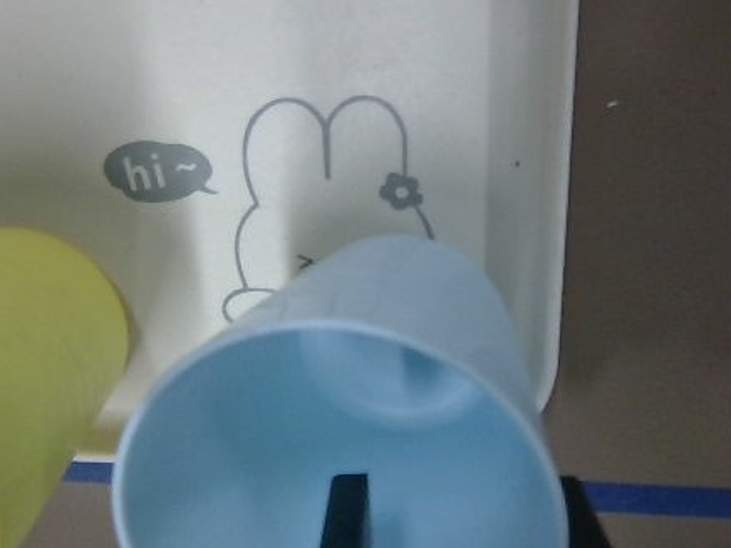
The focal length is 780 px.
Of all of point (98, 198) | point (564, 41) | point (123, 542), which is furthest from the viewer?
point (98, 198)

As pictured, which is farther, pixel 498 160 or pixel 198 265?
pixel 198 265

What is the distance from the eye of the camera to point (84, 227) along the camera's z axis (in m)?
0.211

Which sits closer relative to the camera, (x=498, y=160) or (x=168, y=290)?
(x=498, y=160)

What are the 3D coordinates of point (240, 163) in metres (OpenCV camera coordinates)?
(-0.032, -0.028, 0.199)

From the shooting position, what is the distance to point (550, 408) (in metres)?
0.215

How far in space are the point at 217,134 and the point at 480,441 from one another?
0.101 metres

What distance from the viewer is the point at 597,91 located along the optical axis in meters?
0.184

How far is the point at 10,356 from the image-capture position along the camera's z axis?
15.7 cm

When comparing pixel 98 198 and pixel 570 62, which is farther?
pixel 98 198

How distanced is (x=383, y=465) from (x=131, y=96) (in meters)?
0.112

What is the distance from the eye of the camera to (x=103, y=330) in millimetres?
200

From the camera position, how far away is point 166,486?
155mm

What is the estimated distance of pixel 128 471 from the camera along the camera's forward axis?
14.5cm

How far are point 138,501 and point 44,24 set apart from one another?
11.9 cm

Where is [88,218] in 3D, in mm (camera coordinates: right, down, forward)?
(-73, -15, 210)

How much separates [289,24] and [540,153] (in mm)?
68

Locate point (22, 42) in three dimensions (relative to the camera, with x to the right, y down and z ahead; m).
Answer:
(-0.085, -0.058, 0.195)

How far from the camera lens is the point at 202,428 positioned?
166 mm

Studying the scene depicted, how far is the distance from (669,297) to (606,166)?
0.039m

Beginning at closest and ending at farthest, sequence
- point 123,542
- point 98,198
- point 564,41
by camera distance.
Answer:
1. point 123,542
2. point 564,41
3. point 98,198

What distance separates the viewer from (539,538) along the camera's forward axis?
151 millimetres
